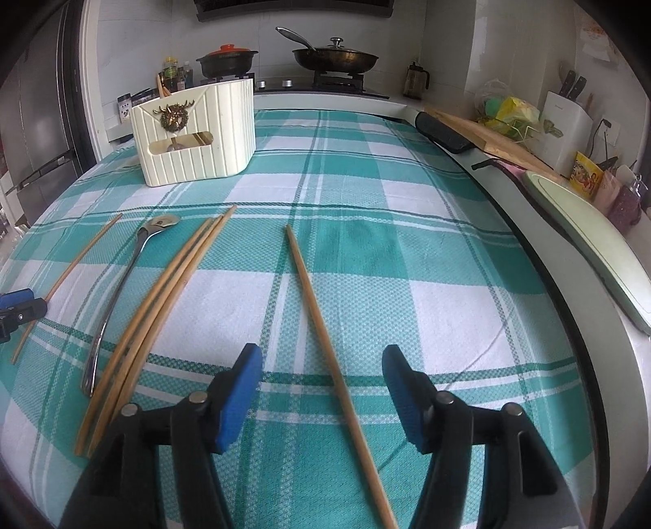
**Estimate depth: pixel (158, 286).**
0.162 m.

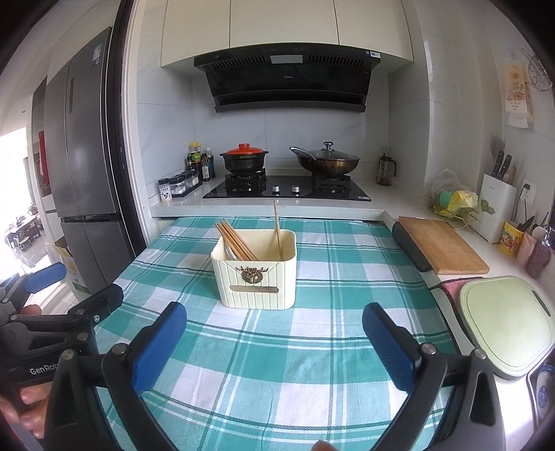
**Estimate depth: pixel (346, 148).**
1.188 m.

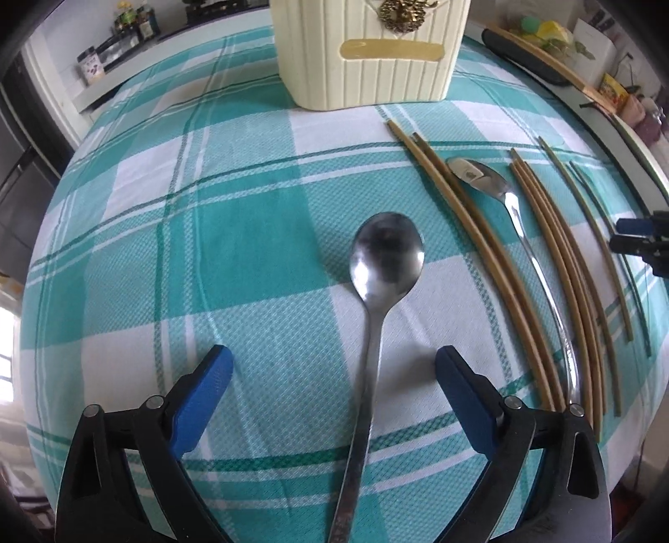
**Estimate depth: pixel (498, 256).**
0.131 m.

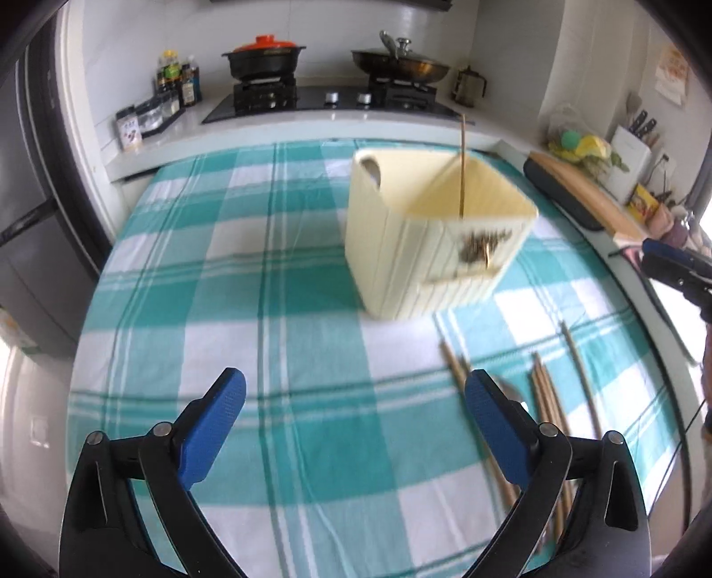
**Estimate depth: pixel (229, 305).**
0.266 m.

